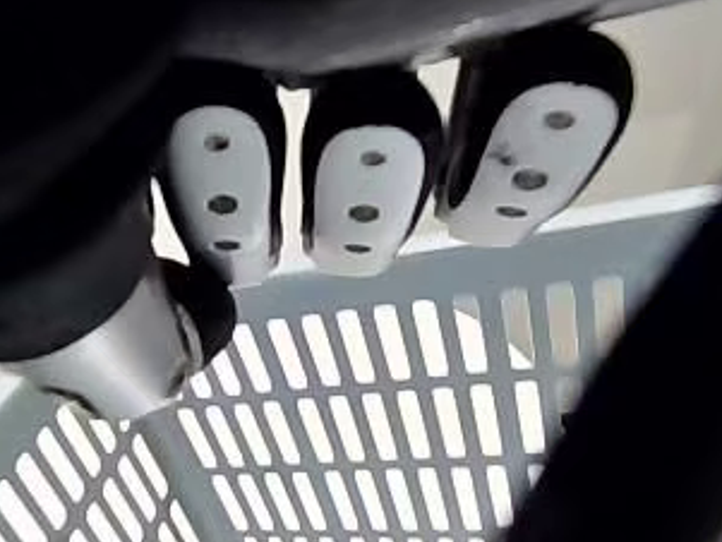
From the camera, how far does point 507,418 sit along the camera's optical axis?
0.962ft

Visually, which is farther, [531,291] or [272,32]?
[531,291]

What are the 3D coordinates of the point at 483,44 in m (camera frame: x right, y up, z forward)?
(0.012, 0.022, 0.075)

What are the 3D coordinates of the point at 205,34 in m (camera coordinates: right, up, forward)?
(-0.014, 0.021, 0.064)

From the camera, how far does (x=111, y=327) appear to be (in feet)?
0.274

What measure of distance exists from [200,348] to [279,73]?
0.053m

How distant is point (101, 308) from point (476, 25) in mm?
48

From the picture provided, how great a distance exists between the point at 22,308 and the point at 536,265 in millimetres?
215

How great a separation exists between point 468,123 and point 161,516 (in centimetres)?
27.0

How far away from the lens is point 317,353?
0.937 feet

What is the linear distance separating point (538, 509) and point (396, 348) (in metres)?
0.213

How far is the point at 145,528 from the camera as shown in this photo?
295mm

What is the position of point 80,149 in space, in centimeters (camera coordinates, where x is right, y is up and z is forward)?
(-2.5, 1.1, 6.1)

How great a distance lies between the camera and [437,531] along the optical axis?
1.070 feet

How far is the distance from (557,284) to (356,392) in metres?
0.085

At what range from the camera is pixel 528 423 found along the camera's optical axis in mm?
292

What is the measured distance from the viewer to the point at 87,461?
0.876ft

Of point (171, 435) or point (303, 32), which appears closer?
point (303, 32)

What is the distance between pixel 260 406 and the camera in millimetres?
298

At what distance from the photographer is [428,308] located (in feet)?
0.897

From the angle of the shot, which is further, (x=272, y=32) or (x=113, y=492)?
(x=113, y=492)
